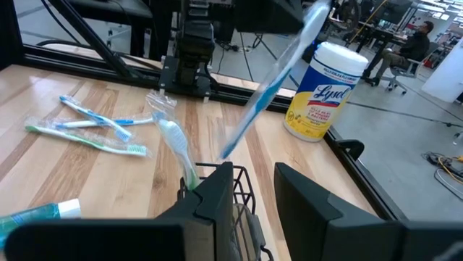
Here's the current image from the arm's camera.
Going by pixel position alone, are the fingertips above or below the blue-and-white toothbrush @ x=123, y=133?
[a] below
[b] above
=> [a] below
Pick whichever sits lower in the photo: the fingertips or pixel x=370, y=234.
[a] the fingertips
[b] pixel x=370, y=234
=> [b] pixel x=370, y=234
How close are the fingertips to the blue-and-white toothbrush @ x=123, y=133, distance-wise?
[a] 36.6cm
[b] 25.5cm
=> [a] 36.6cm
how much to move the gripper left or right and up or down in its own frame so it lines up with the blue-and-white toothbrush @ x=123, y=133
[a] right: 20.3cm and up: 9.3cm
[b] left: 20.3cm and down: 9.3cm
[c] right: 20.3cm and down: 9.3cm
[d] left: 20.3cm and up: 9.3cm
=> [b] left: 20.3cm and down: 9.3cm
